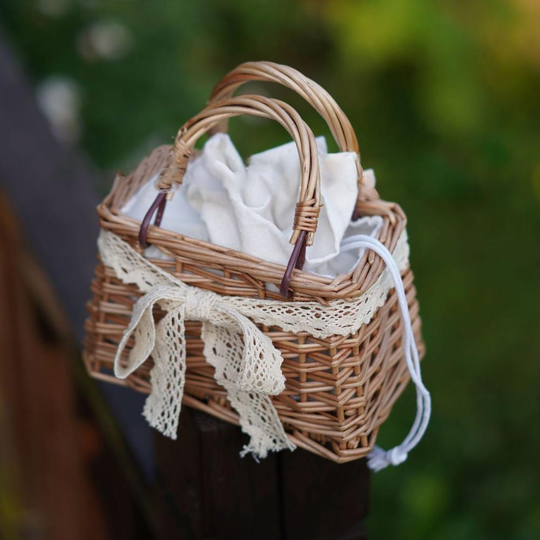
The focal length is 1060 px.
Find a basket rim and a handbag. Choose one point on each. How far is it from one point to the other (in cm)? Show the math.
Basket rim: pixel (243, 259), depth ≈ 73.6 cm
Handbag: pixel (258, 305), depth ≈ 73.2 cm
Offset across the image ≈ 3.3 cm
Depth offset = 73.6 - 73.2 = 0.4 cm
Straight-line distance = sqrt(offset across the image^2 + depth offset^2) = sqrt(3.3^2 + 0.4^2) = 3.3 cm
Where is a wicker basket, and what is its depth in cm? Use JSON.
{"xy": [310, 365], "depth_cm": 73.7}
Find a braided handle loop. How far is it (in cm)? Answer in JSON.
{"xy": [303, 90], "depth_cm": 73.5}
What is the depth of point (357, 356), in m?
0.737
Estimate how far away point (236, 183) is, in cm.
78.2
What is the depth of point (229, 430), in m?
0.781
